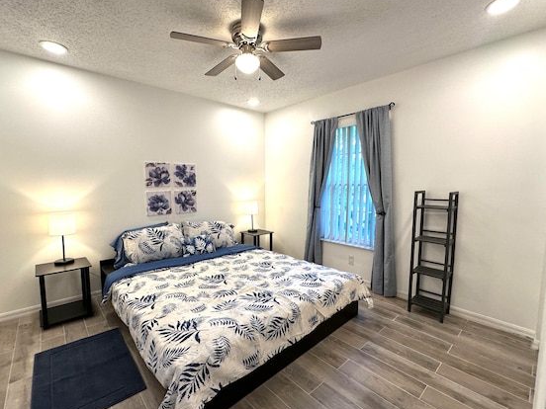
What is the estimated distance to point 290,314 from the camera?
6.52 feet

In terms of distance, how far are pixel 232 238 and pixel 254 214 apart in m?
0.94

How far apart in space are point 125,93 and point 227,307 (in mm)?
2979

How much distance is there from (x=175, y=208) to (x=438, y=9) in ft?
11.6

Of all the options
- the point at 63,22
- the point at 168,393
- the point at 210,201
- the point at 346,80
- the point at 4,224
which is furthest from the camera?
the point at 210,201

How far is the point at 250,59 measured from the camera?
80.4 inches

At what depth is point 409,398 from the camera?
1.73m

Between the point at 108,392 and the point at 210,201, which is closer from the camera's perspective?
the point at 108,392

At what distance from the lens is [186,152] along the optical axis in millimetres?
3833

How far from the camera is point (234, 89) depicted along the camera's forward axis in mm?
3558

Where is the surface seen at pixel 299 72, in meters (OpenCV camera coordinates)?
(0.30, -1.54, 3.06)

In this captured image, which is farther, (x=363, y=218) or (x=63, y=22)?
(x=363, y=218)

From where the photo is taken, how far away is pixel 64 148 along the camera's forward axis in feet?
9.50

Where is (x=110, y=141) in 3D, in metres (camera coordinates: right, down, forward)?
(-2.02, -0.78, 3.19)

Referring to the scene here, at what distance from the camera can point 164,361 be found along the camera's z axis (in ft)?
4.92

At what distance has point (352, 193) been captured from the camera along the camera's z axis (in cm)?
365

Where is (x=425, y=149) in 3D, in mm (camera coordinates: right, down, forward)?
(1716, -616, 2954)

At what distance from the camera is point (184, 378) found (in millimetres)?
1389

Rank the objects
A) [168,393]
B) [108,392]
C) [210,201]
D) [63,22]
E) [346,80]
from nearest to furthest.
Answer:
[168,393] → [108,392] → [63,22] → [346,80] → [210,201]

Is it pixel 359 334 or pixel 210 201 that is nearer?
pixel 359 334

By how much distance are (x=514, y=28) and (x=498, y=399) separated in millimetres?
2923

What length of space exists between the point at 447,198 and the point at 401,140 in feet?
2.74

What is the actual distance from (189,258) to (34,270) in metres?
1.61
